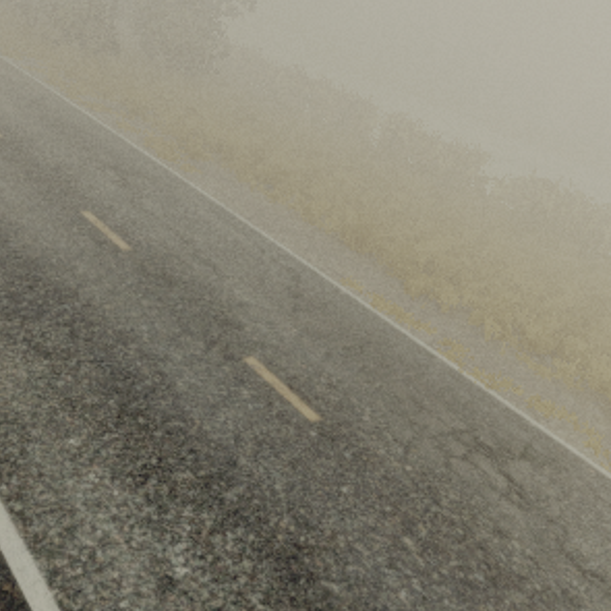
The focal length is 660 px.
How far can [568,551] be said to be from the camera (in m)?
7.02

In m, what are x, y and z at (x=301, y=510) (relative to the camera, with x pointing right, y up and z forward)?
(-0.02, -2.06, 6.56)

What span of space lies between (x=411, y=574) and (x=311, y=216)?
11.8 metres

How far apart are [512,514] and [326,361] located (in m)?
3.41

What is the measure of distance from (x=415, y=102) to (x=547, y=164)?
63.2 ft

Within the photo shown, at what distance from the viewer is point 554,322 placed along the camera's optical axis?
1394cm

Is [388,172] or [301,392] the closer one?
[301,392]

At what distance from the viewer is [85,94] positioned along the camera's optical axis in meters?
22.5

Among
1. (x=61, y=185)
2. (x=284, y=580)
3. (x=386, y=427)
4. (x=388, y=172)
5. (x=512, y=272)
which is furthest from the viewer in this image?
(x=388, y=172)

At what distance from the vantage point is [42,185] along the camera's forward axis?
12.9 meters

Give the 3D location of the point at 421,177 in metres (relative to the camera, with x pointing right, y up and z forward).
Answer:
(4.33, 4.67, 24.31)

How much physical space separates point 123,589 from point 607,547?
17.6 feet

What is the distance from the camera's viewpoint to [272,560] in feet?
19.4

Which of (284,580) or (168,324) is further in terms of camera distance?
(168,324)

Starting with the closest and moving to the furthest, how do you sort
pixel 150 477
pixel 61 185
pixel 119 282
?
pixel 150 477, pixel 119 282, pixel 61 185

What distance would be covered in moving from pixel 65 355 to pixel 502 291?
1015 centimetres

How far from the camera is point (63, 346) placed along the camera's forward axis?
26.9 feet

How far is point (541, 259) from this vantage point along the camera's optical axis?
1947 cm

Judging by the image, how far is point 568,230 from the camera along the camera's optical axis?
22606 mm

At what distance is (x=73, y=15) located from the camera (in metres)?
28.0

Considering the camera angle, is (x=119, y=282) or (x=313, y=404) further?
(x=119, y=282)

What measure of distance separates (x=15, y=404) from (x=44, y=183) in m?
7.09
